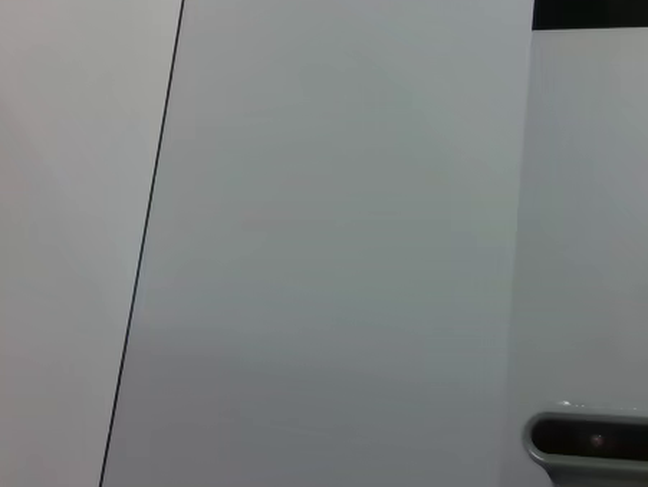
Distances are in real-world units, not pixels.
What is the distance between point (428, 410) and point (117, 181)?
1.256 ft

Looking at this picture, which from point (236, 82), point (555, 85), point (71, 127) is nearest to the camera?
point (71, 127)

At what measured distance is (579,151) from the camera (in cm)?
151.1

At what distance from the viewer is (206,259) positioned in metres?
0.922

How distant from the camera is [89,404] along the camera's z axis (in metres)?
0.847

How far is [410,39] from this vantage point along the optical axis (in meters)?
0.957

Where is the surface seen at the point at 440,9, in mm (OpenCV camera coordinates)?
(127, -255, 962)

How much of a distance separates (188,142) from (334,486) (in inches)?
15.60

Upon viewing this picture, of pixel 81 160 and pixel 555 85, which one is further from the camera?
pixel 555 85

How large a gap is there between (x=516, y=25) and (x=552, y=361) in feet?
2.128

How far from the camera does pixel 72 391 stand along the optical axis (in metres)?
0.817

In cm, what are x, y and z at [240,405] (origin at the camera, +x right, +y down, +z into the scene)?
(-8.4, 16.3, 87.7)

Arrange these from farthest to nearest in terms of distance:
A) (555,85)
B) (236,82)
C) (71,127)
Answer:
(555,85), (236,82), (71,127)

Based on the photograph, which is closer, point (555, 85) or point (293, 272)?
point (293, 272)

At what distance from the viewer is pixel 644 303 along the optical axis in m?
1.404

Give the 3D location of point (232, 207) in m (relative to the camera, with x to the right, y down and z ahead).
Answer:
(-0.098, -0.038, 0.933)

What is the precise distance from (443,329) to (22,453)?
406 millimetres

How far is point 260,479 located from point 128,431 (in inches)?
5.70

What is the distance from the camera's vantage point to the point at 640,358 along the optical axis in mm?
1378

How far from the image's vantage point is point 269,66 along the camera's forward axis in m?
0.971

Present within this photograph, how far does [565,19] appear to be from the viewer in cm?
454.7

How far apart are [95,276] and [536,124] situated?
95.2cm

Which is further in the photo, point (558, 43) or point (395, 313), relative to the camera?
point (558, 43)
